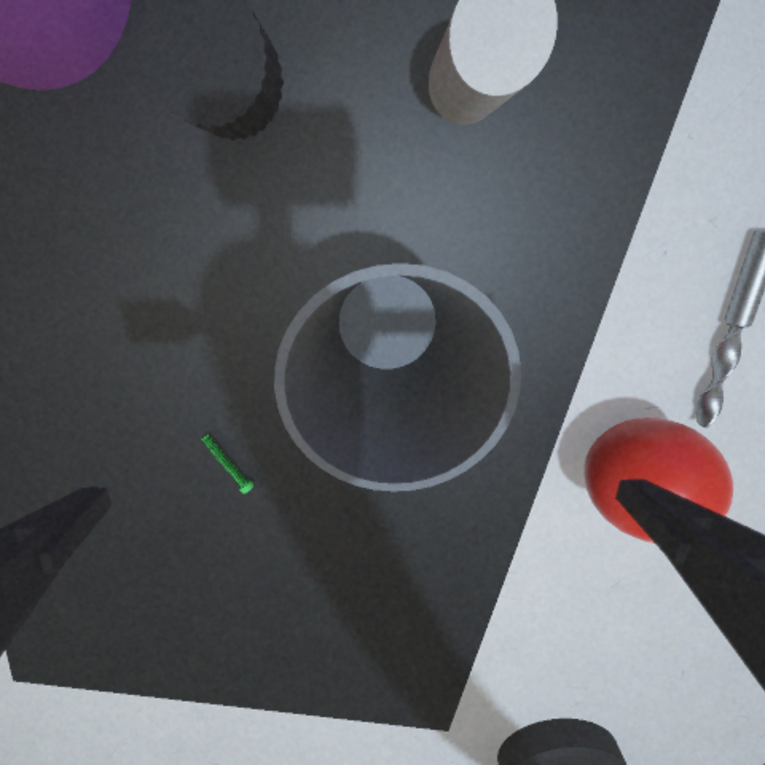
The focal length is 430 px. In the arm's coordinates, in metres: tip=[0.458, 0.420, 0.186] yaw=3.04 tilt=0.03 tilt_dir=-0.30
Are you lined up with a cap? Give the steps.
Cap: pixel (211, 64)
Where the gripper would land: (367, 335)
Error right in the picture: about -0.050 m
Error up in the picture: about 0.098 m
Picture right, in the arm's axes = (cos(yaw), sin(yaw)) = (cos(3.04), sin(3.04)) = (-0.995, 0.101)
Picture up, in the arm's axes = (-sin(yaw), cos(yaw)) = (-0.101, -0.995)
Move = error right * picture right + error up * picture up = -0.050 * (-0.995, 0.101) + 0.098 * (-0.101, -0.995) = (0.040, -0.103) m
Target = tip + move = (0.458, 0.420) + (0.040, -0.103) = (0.498, 0.317) m
Length of the move = sqrt(0.040^2 + (-0.103)^2) = 0.110 m
Lined up (within 0.02 m)? 0.110 >= 0.02, so no
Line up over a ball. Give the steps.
Ball: pixel (659, 462)
Where the gripper would land: (367, 335)
Error right in the picture: about 0.120 m
Error up in the picture: about -0.044 m
Picture right, in the arm's axes = (cos(yaw), sin(yaw)) = (cos(3.04), sin(3.04)) = (-0.995, 0.101)
Picture up, in the arm's axes = (-sin(yaw), cos(yaw)) = (-0.101, -0.995)
Move = error right * picture right + error up * picture up = 0.120 * (-0.995, 0.101) + (-0.044) * (-0.101, -0.995) = (-0.115, 0.056) m
Target = tip + move = (0.458, 0.420) + (-0.115, 0.056) = (0.343, 0.476) m
Length of the move = sqrt((-0.115)^2 + 0.056^2) = 0.128 m
Already lined up (within 0.02 m)? 0.128 >= 0.02, so no
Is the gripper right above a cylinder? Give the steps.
Cylinder: pixel (490, 54)
Where the gripper would land: (367, 335)
Error right in the picture: about 0.036 m
Error up in the picture: about 0.094 m
Picture right, in the arm's axes = (cos(yaw), sin(yaw)) = (cos(3.04), sin(3.04)) = (-0.995, 0.101)
Picture up, in the arm's axes = (-sin(yaw), cos(yaw)) = (-0.101, -0.995)
Move = error right * picture right + error up * picture up = 0.036 * (-0.995, 0.101) + 0.094 * (-0.101, -0.995) = (-0.045, -0.090) m
Target = tip + move = (0.458, 0.420) + (-0.045, -0.090) = (0.413, 0.330) m
Length of the move = sqrt((-0.045)^2 + (-0.090)^2) = 0.101 m
Lined up (within 0.02 m)? 0.101 >= 0.02, so no
